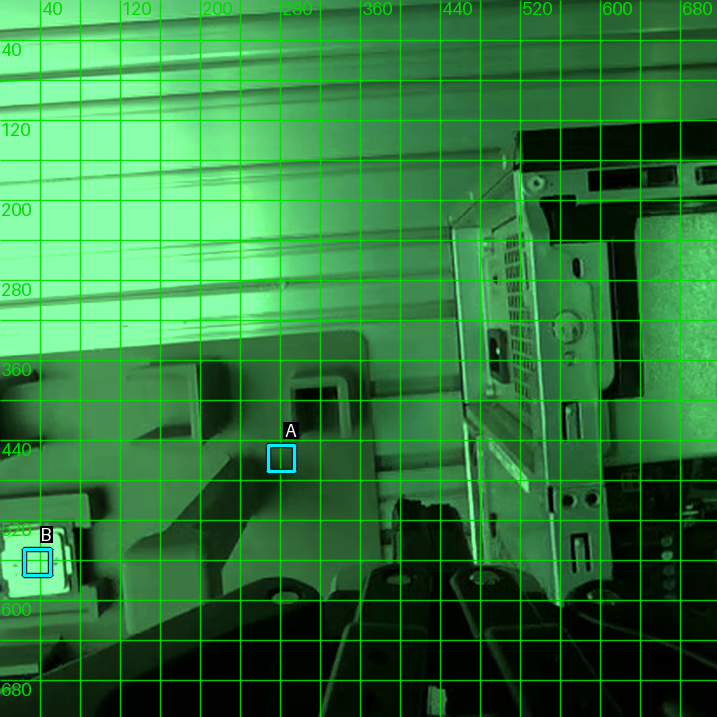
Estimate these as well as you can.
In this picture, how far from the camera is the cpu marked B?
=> 342 mm.
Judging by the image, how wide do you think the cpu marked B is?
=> 35 mm.
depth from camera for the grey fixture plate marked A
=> 360 mm.
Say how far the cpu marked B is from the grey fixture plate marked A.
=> 130 mm.
